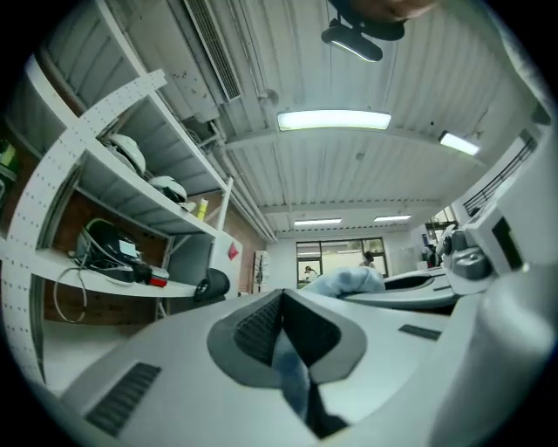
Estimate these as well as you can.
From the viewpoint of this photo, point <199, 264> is 94 centimeters away.
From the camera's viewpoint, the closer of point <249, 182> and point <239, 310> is point <239, 310>.
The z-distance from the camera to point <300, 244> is 476 centimeters.
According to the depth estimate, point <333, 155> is 185 centimeters from the camera.
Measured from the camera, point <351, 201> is 295 centimeters away.
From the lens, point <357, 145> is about 162 centimeters away.
